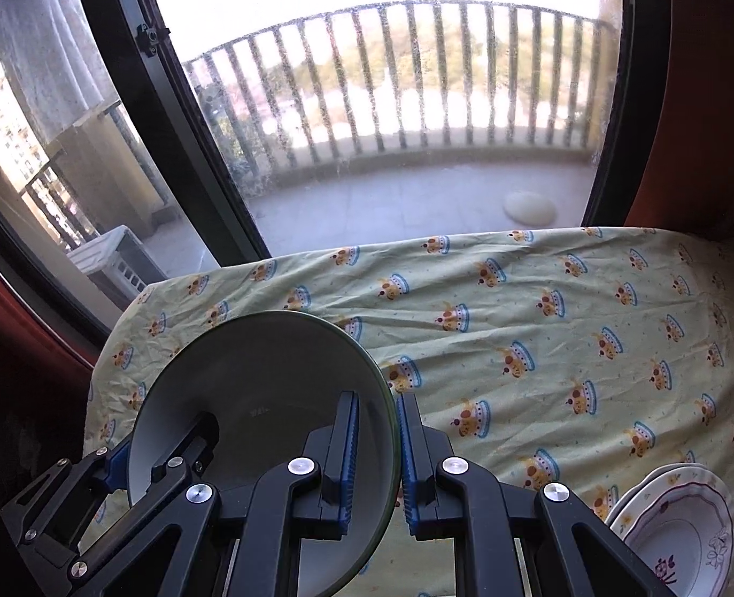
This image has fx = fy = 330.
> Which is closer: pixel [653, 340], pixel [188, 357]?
Pixel [188, 357]
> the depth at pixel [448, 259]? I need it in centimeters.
39.4 cm
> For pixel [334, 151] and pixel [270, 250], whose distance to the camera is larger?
Pixel [270, 250]
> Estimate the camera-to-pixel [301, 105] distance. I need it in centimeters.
47.0 cm
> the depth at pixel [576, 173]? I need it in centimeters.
52.4 cm
